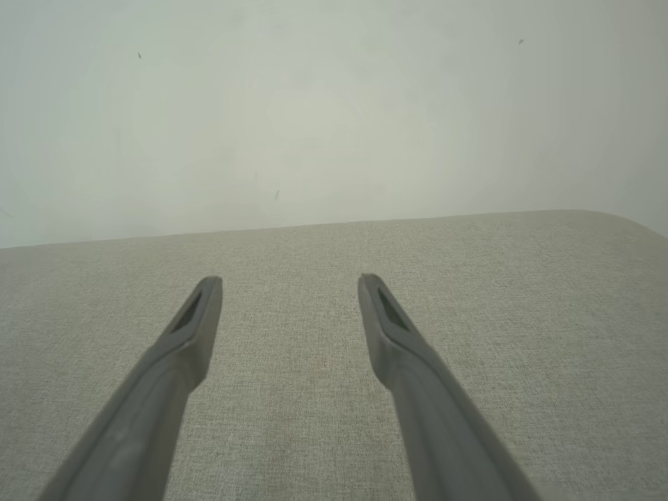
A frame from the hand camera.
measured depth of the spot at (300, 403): 206 mm
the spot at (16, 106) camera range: 566 mm
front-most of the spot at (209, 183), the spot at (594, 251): the spot at (594, 251)
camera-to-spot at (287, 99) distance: 561 mm
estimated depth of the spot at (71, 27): 519 mm
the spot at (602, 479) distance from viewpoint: 165 mm
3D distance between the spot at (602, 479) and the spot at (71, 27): 814 mm
